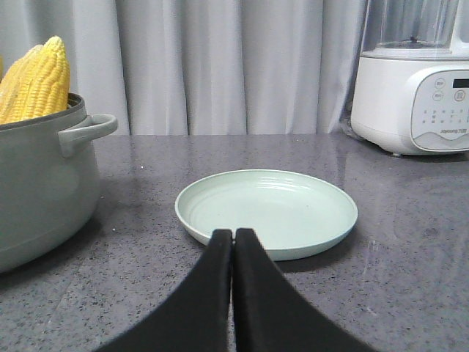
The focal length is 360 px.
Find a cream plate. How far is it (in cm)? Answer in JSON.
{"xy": [298, 214], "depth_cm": 42.7}
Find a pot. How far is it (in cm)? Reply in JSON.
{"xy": [49, 174], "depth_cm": 31.9}
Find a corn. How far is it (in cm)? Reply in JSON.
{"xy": [34, 86], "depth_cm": 37.5}
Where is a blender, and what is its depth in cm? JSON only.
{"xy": [411, 106], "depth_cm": 58.8}
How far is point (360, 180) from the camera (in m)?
0.552
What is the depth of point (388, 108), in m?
0.624
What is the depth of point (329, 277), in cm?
32.8
